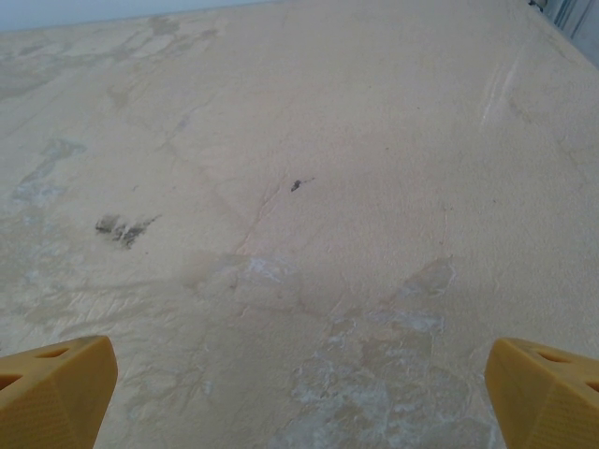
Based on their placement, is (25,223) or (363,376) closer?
(363,376)

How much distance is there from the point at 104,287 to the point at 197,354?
0.200 feet

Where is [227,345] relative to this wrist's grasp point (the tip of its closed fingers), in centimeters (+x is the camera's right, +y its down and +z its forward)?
(-3.2, 1.6, 6.1)

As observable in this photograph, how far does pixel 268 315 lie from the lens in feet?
0.529

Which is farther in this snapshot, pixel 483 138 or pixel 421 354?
pixel 483 138

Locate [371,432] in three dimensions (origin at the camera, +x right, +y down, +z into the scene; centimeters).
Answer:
(2.5, 7.6, 13.1)

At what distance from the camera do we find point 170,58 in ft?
0.993

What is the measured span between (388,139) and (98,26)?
12.26 inches

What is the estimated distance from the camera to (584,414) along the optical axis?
6.3 cm

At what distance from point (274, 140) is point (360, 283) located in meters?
0.111

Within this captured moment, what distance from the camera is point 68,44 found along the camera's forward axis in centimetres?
33.0

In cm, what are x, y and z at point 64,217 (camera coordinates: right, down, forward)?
(-13.4, -0.3, 20.4)

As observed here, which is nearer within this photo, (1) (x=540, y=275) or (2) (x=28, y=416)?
(2) (x=28, y=416)

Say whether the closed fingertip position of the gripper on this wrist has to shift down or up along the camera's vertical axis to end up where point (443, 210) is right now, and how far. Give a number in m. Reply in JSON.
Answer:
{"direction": "up", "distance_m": 0.042}

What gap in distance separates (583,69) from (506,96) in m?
0.067

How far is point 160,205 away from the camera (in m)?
0.205

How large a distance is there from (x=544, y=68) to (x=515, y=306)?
0.198 m

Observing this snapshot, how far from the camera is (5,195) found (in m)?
0.218

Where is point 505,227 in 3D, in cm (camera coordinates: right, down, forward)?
(10.1, 0.2, 18.0)

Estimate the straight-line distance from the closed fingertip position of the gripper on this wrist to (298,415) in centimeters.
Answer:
5.6

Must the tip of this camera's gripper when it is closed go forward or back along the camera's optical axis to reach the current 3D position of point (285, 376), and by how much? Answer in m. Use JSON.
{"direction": "forward", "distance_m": 0.052}

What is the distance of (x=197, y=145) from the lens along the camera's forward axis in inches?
9.18

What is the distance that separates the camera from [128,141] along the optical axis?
240mm

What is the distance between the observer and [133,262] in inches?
7.19

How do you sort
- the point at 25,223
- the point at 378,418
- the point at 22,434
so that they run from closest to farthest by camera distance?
the point at 22,434 → the point at 378,418 → the point at 25,223

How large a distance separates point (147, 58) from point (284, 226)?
21.9cm

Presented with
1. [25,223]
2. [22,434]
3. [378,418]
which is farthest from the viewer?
[25,223]
